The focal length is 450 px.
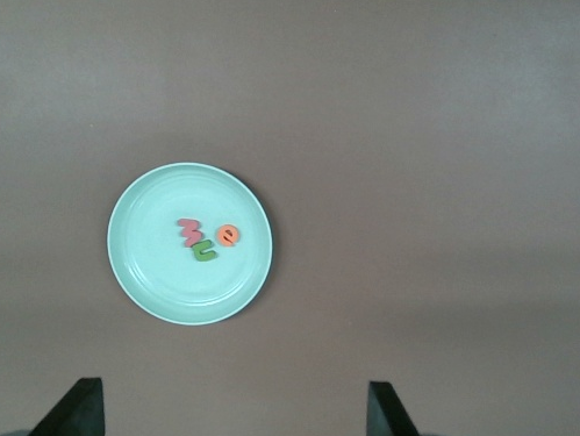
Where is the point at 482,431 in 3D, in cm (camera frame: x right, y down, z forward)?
(25.2, 28.0, 59.1)

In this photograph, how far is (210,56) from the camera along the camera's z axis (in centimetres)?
52.3

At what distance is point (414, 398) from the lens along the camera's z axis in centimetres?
58.5

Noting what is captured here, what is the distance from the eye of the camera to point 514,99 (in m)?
0.528

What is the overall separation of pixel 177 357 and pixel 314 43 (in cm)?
42.6

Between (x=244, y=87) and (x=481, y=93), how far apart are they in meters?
0.273

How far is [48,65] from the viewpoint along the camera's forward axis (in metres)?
0.526

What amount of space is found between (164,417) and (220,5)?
20.83 inches

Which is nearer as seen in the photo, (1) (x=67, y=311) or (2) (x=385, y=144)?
(2) (x=385, y=144)

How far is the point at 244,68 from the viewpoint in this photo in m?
0.525

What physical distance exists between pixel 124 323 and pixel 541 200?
0.538 m

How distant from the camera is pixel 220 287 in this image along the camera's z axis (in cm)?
56.0

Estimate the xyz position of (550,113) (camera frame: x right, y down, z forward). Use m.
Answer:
(0.299, -0.120, 0.530)

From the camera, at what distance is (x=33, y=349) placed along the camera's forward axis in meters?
0.582

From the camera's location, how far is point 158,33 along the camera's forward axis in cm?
52.0

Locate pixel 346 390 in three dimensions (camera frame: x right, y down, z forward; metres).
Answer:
(0.074, 0.224, 0.584)

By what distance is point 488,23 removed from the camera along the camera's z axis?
1.693 ft

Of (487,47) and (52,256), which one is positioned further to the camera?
(52,256)

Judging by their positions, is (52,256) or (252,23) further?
(52,256)

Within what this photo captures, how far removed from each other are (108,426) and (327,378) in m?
0.308

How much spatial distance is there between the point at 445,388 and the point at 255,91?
1.458ft
